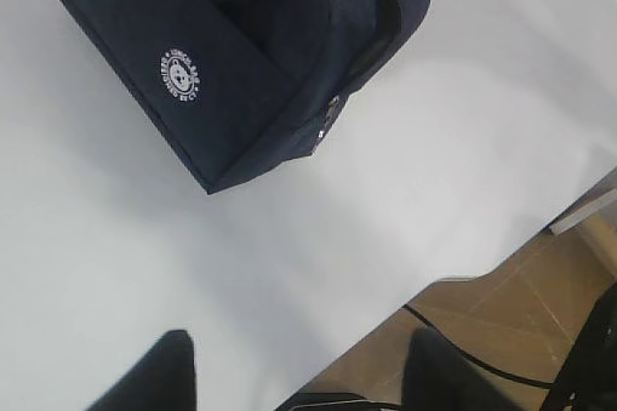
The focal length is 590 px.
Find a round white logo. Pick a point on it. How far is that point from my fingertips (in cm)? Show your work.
Where the fingertips would meet: at (303, 390), depth ≈ 12.0 cm
Round white logo: at (182, 75), depth ≈ 42.7 cm
Forward = object depth - fingertip depth = 42.7 - 12.0 = 30.7 cm
Right of the fingertips ≈ -8.0 cm
Down from the fingertips ≈ -13.4 cm
Straight-line distance = √(forward² + right² + down²) = √(30.7² + (-8.0)² + (-13.4)²) = 34.4 cm
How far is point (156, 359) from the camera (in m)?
0.102
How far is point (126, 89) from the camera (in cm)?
48.3
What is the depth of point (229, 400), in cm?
42.3
